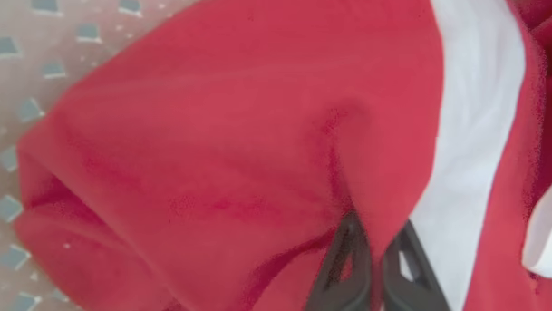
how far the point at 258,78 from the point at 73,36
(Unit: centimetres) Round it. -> 5cm
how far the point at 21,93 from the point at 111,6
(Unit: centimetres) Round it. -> 3cm
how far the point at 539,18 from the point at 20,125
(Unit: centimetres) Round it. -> 17cm
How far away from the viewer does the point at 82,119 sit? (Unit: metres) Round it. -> 0.11m
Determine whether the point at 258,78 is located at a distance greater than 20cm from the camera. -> no
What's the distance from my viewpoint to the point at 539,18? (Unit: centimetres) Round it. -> 15cm
